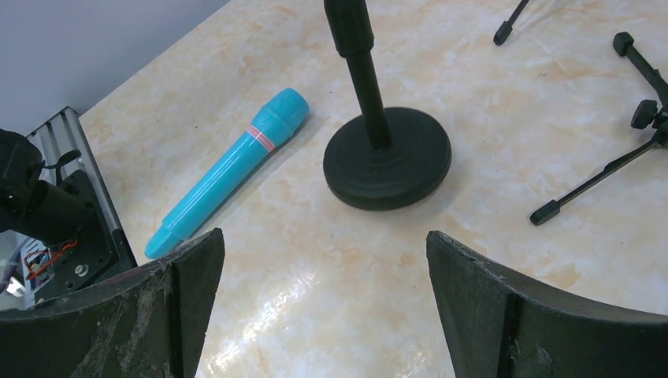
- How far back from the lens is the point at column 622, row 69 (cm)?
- 31.0 centimetres
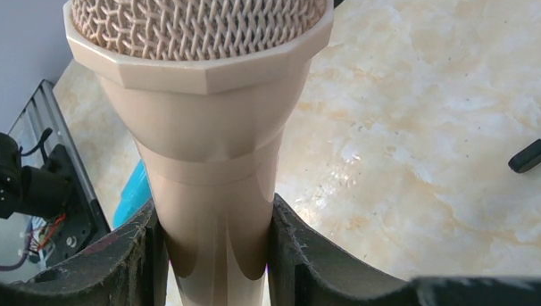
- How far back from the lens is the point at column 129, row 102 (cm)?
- 7.2 centimetres
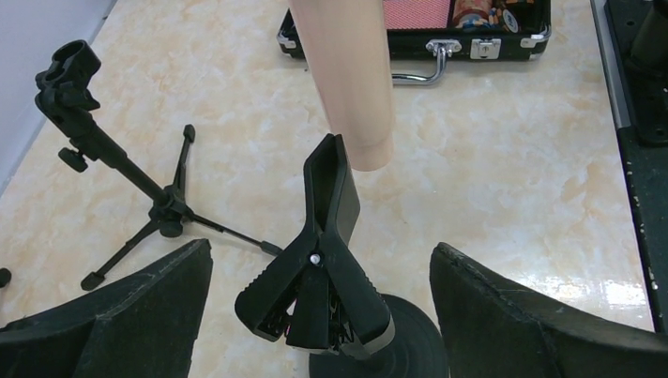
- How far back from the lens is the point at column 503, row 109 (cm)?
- 42.5 centimetres
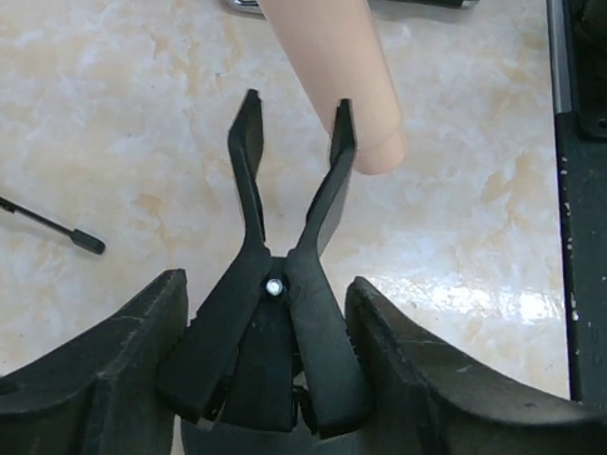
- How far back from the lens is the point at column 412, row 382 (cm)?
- 8.2 centimetres
